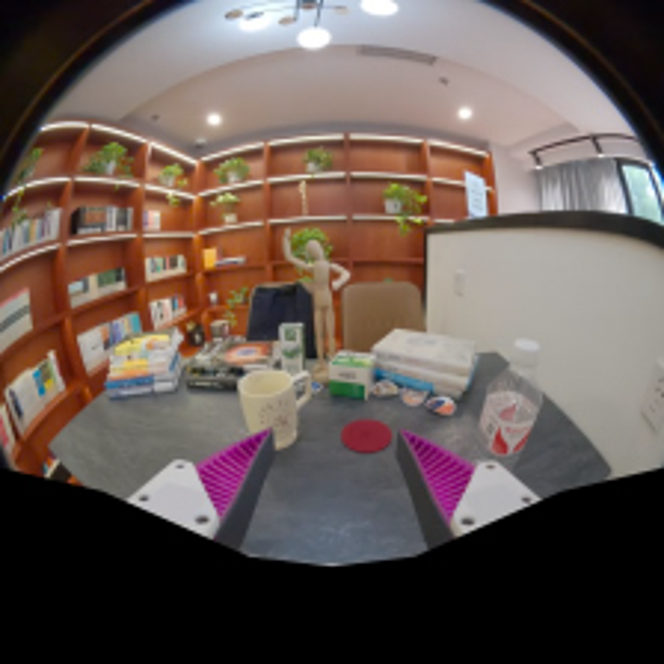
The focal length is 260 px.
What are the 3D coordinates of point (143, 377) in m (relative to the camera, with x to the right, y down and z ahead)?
(-0.497, 0.123, 0.537)

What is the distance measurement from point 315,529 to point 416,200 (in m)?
2.447

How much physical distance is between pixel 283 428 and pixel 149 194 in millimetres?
2516

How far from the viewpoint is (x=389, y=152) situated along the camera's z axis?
211.6 centimetres

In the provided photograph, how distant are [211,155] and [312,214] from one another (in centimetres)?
131.8

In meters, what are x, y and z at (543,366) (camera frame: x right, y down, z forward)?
(0.518, 0.086, 0.470)

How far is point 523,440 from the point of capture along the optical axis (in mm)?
201

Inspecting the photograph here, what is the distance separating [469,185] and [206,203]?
2.595 meters

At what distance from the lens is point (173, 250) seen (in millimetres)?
2205

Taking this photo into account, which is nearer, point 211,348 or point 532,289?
point 532,289

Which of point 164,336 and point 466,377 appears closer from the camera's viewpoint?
point 466,377

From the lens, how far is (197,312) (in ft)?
8.264

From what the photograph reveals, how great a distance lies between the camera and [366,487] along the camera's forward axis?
1.026 ft

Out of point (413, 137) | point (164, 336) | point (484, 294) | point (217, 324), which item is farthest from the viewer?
point (217, 324)

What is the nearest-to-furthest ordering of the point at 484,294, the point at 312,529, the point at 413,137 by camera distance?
the point at 312,529, the point at 484,294, the point at 413,137

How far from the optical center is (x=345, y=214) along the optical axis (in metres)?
2.321

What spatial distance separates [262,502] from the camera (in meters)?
0.287

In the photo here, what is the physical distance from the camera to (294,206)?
7.677 ft

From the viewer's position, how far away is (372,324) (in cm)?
115.9

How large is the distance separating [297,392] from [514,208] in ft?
9.201

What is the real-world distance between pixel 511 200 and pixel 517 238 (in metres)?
2.232

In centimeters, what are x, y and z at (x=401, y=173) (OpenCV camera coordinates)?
(64.4, -147.9, 204.7)

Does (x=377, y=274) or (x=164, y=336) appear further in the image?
(x=377, y=274)
